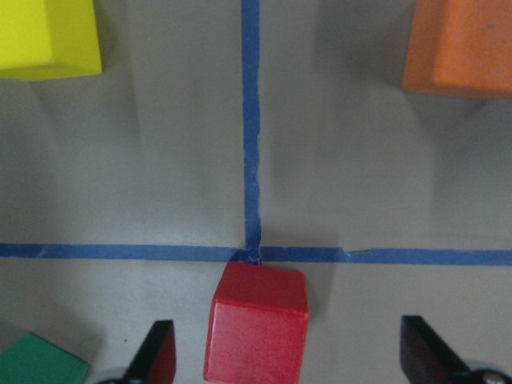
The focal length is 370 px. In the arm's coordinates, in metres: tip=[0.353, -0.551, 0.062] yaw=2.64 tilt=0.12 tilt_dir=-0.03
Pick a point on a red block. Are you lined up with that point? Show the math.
Red block: pixel (260, 314)
Going straight down, the gripper lands at: (288, 296)
Error right in the picture ~ -0.014 m
Error up in the picture ~ -0.004 m
Picture right, in the arm's axes = (cos(yaw), sin(yaw)) = (cos(2.64), sin(2.64)) = (-0.877, 0.481)
Picture up, in the arm's axes = (-sin(yaw), cos(yaw)) = (-0.481, -0.877)
Move = error right * picture right + error up * picture up = -0.014 * (-0.877, 0.481) + (-0.004) * (-0.481, -0.877) = (0.014, -0.003) m
Target = tip + move = (0.353, -0.551) + (0.014, -0.003) = (0.367, -0.554) m
Distance to move = sqrt(0.014**2 + (-0.003)**2) = 0.014 m
Lined up (within 0.02 m)? 0.014 < 0.02, so yes
